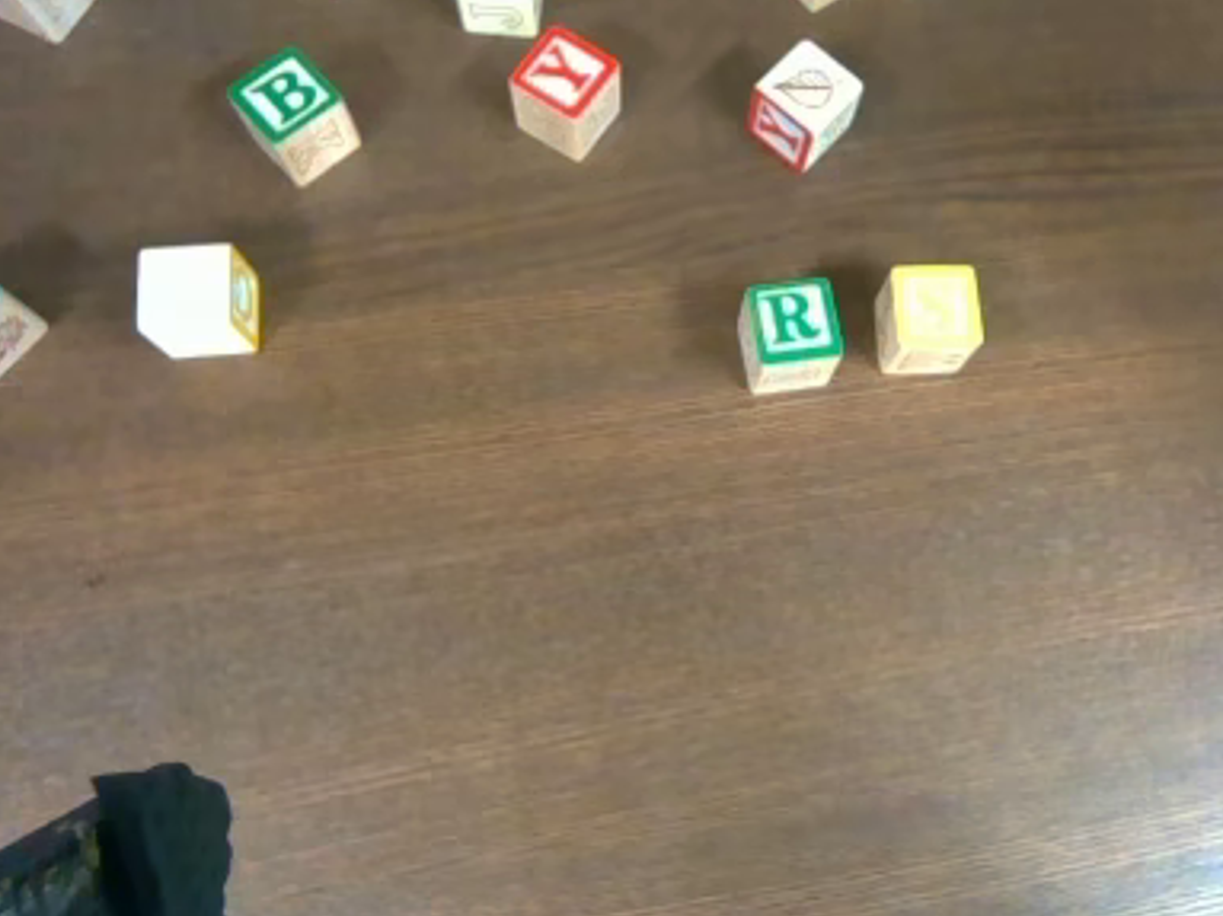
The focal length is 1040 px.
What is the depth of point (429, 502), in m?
0.361
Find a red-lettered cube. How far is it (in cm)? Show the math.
Position in the image: (569, 78)
Edge pixels: (538, 139), (594, 46)
Size in the image = √((594 − 538)² + (139 − 46)²) = 109 px
True size ≈ 4.0 cm
Depth = focal length × true size / size in the image = 1040 × 4.0 / 109 = 38.2 cm
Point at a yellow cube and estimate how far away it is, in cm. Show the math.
Position in the image: (934, 333)
Edge pixels: (879, 319), (978, 319)
Size in the image = 978 − 879 = 99 px
True size ≈ 3.5 cm
Depth = focal length × true size / size in the image = 1040 × 3.5 / 99 = 36.8 cm
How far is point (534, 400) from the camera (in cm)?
37.4
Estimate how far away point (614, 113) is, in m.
0.405
